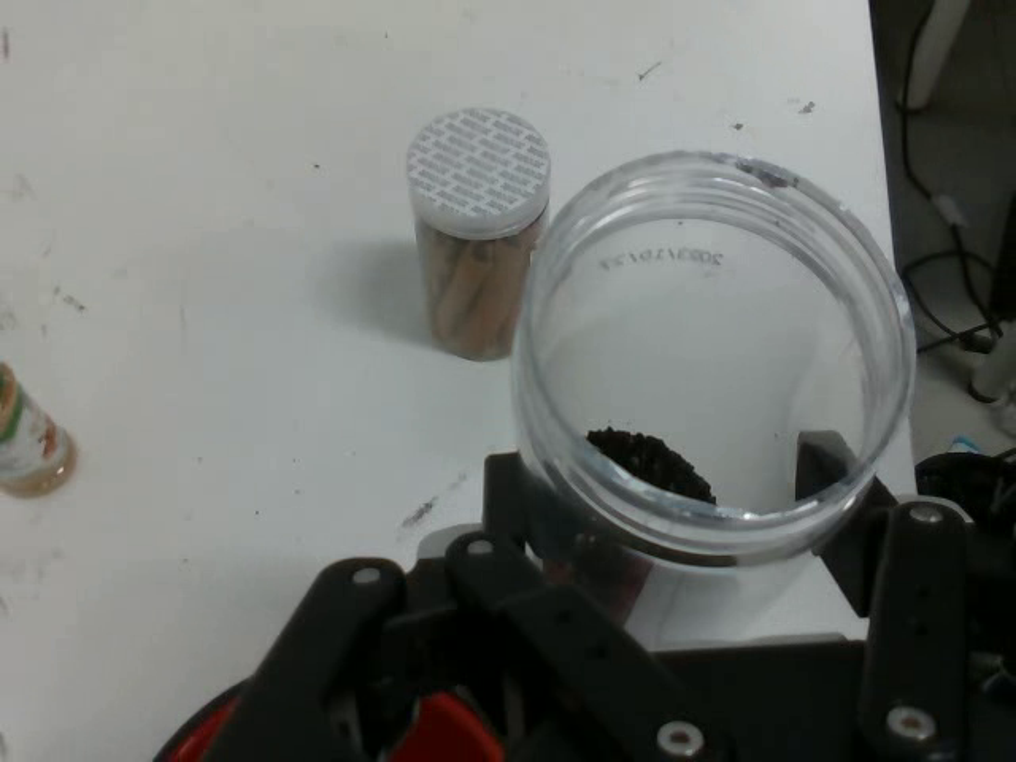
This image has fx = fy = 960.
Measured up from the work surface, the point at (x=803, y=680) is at 320 millimetres.
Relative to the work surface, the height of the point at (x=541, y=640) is 324 millimetres.
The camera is 434 millimetres above the work surface.
